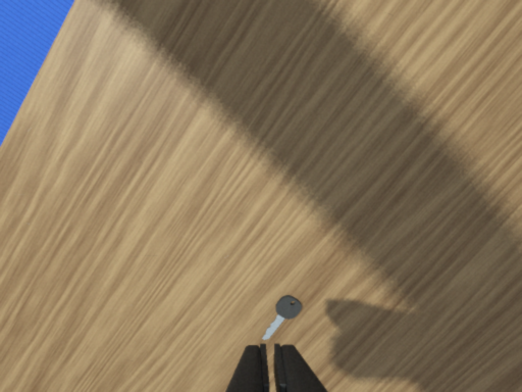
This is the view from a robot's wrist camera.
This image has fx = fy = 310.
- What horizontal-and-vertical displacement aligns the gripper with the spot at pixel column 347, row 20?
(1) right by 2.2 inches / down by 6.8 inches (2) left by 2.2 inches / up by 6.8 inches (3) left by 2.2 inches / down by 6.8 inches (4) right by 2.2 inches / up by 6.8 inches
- (4)
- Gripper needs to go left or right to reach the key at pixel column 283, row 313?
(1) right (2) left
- (1)
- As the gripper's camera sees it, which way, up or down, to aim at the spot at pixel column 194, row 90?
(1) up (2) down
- (1)
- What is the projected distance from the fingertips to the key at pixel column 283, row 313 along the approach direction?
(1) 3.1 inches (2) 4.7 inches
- (2)
